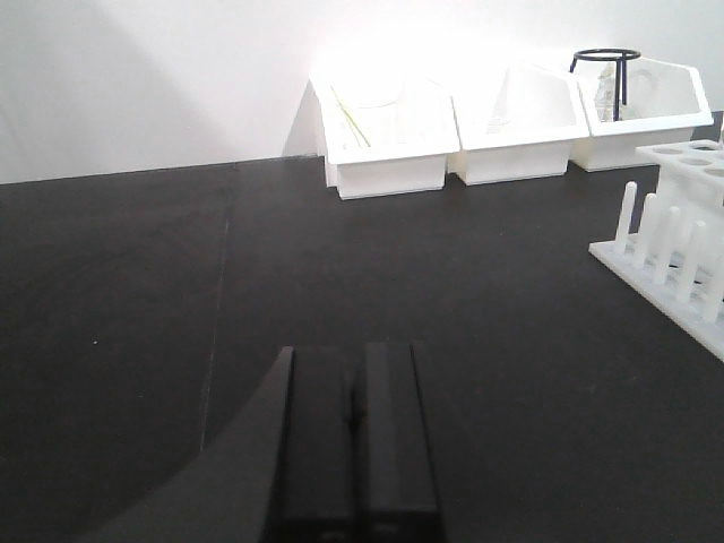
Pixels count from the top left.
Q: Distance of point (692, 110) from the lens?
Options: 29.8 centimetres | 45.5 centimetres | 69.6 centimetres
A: 69.6 centimetres
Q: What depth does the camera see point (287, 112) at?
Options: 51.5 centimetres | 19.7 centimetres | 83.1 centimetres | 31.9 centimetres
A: 83.1 centimetres
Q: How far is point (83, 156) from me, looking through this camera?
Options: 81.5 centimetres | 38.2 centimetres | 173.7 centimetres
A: 81.5 centimetres
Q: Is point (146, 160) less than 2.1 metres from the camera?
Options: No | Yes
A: Yes
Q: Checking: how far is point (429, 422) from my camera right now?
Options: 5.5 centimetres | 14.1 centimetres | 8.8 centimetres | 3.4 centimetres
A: 8.8 centimetres
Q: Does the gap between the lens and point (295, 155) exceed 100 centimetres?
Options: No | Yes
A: No
